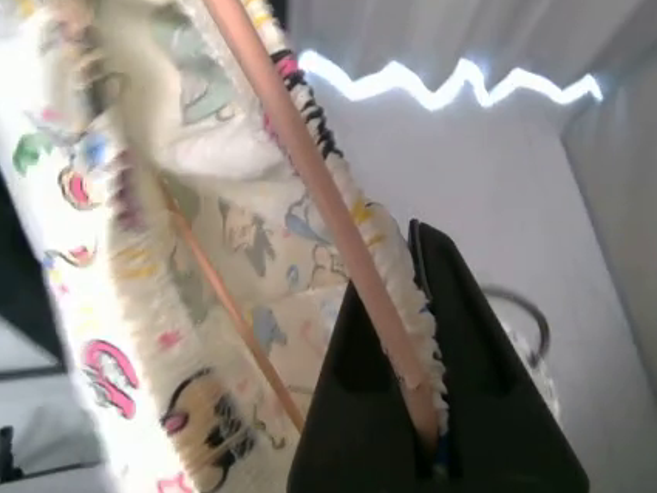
- the spot at pixel [517, 70] depth (feet): 4.5
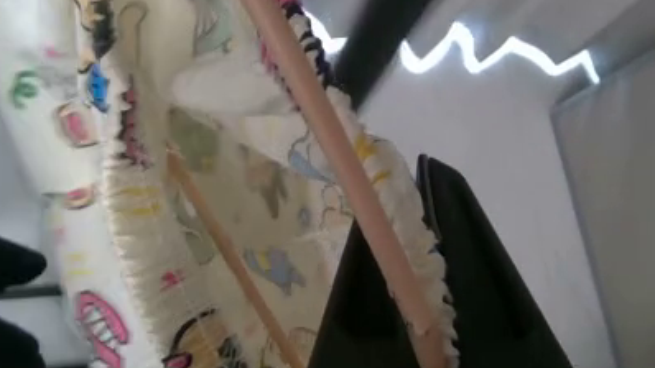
- the spot at pixel [609, 321] depth (feet): 4.1
